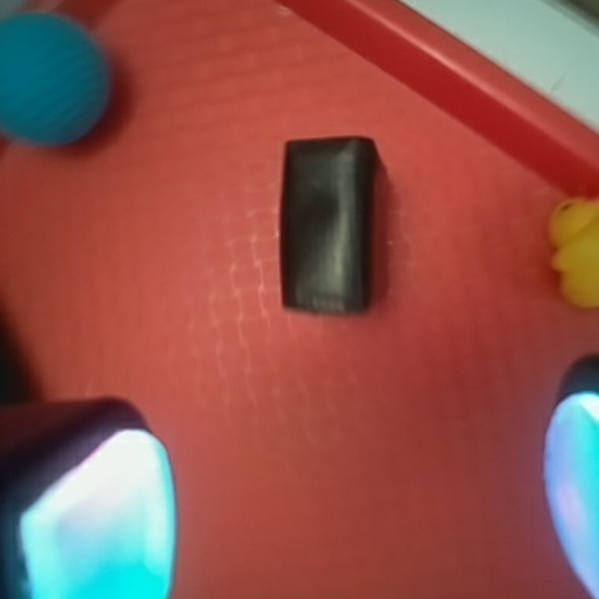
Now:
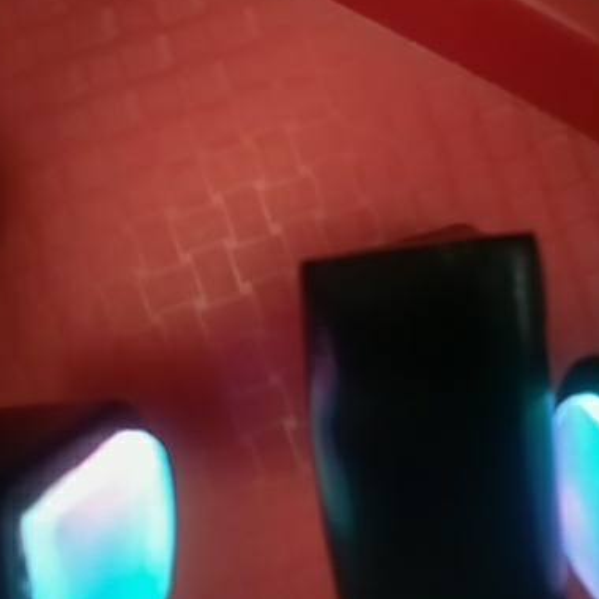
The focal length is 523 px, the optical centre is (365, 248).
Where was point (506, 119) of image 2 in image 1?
[402, 101]
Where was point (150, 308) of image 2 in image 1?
[197, 171]
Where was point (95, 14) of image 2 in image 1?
[197, 21]
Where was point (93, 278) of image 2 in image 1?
[172, 152]
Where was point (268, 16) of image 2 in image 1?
[284, 33]
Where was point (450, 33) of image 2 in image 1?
[374, 51]
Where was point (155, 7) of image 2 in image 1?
[227, 21]
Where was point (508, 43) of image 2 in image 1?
[401, 59]
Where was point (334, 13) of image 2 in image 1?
[319, 35]
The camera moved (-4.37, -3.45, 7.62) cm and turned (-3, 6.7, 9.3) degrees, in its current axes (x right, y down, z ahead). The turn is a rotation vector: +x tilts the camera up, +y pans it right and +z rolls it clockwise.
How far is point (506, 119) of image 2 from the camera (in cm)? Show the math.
Match in image 1: (402, 101)
Lens distortion: small
With the camera's turn undone = (402, 101) rotated by (3, -6.7, -9.3) degrees = (314, 72)
Shift in x = 314 − 506 = -192 px
Pixels from centre = 314 − 365 = -51 px
Depth = (focal length × move right − pixels from centre × move ahead) ÷ shift = (523 × (-4.37) − (-51) × 7.62) ÷ (-192) = (-2285.51 − (-388.62)) ÷ (-192) = -1896.89 ÷ (-192) = 9.9 cm
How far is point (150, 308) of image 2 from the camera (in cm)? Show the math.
Match in image 1: (197, 171)
Lens distortion: small
With the camera's turn undone = (197, 171) rotated by (3, -6.7, -9.3) degrees = (112, 173)
Shift in y = 173 − 308 = -135 px
Pixels from centre = 173 − 248 = -75 px
Depth = (focal length × move down − pixels from centre × move ahead) ÷ shift = (523 × (-3.45) − (-75) × 7.62) ÷ (-135) = (-1804.35 − (-571.5)) ÷ (-135) = -1232.85 ÷ (-135) = 9.1 cm
